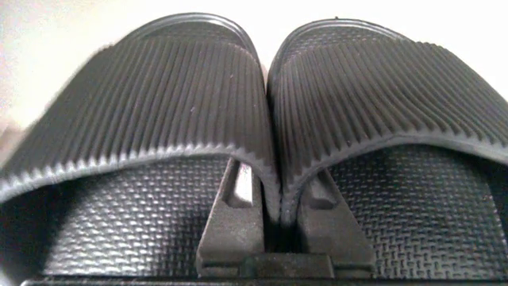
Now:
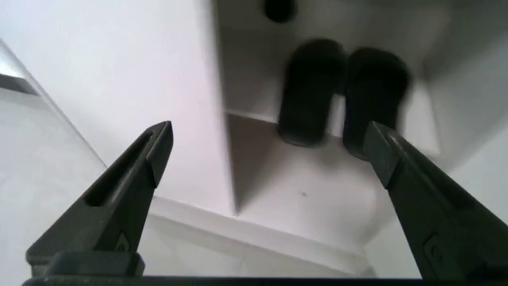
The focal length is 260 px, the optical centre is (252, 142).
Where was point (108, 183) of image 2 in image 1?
on the gripper
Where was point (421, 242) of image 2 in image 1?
on the gripper
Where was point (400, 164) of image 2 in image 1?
on the gripper
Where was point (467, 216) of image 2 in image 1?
on the gripper
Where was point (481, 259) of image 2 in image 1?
on the gripper
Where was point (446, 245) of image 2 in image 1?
on the gripper
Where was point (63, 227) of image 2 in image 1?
on the gripper
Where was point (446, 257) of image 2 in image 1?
on the gripper
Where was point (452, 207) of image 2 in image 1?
on the gripper
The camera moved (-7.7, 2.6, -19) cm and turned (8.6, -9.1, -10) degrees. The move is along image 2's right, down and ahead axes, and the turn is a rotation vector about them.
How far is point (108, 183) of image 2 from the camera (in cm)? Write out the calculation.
In image 1: it moves with the camera, so can't triangulate
Depth by eye ≈ 8.2 cm
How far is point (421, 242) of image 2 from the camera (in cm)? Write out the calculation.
In image 1: it moves with the camera, so can't triangulate
Depth by eye ≈ 8.4 cm
